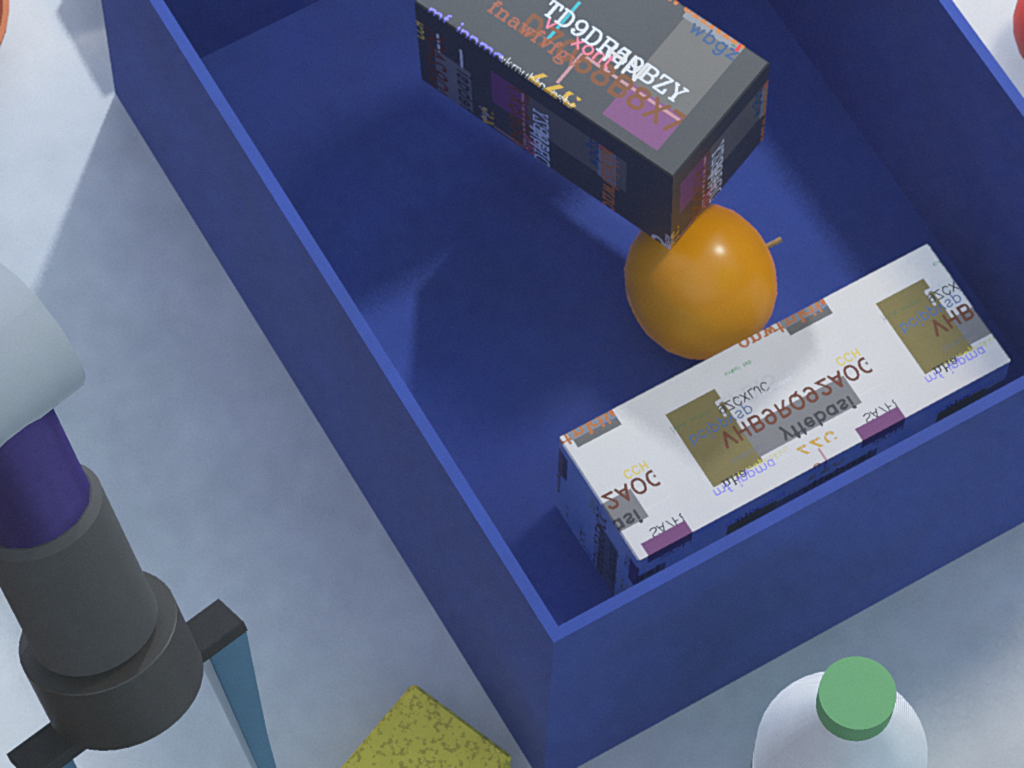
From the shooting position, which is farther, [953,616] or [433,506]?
[953,616]

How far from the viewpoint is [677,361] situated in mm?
1787

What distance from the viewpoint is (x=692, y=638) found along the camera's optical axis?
163.9cm

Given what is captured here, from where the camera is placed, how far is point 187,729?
1.71m

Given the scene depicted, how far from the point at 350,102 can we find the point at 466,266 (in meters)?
0.10

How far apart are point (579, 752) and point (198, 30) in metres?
0.40

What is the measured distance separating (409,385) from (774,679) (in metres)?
0.22

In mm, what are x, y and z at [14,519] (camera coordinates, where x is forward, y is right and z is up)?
(1392, -178, -48)

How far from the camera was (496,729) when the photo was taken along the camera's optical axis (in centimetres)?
171.2

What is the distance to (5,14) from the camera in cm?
183.1

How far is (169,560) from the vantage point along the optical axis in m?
1.74

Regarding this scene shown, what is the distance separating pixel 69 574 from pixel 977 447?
42.0cm

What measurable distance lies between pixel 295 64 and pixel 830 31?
0.25 meters

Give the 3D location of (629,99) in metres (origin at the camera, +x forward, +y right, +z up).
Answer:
(1.682, 0.051, 0.123)

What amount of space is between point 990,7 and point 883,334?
0.771ft

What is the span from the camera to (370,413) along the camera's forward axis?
65.34 inches

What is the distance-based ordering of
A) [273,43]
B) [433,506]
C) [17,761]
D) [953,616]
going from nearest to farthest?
1. [17,761]
2. [433,506]
3. [953,616]
4. [273,43]

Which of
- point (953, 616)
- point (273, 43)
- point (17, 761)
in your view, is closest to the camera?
point (17, 761)

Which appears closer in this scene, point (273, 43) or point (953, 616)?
point (953, 616)

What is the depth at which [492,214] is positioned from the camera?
71.58 inches

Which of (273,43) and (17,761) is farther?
(273,43)

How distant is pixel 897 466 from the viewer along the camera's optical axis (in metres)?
1.59

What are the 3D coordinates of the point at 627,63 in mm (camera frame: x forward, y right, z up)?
(1689, 50, 139)
